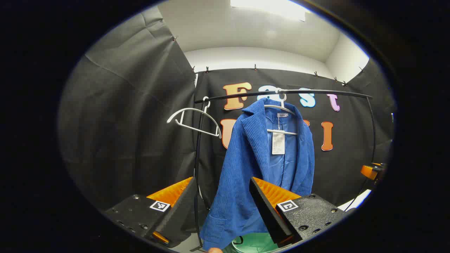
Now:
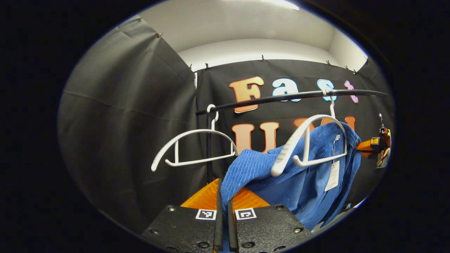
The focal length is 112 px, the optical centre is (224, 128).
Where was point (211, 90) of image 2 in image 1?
[208, 90]
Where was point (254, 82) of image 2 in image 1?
[244, 87]
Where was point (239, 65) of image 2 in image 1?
[234, 71]
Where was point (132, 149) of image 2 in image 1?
[142, 123]
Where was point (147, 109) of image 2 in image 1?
[158, 96]
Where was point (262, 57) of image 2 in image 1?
[254, 66]
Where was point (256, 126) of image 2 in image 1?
hidden
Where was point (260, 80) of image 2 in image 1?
[248, 85]
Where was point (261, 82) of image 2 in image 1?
[249, 87]
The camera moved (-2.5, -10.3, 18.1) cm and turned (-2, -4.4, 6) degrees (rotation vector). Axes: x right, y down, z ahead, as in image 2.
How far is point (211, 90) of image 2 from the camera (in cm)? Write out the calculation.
Match in image 1: (208, 90)
Lens distortion: too large to triangulate
Estimated depth ≈ 100.5 cm
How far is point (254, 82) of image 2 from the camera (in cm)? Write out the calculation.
Match in image 1: (244, 87)
Lens distortion: too large to triangulate
Estimated depth ≈ 88.0 cm
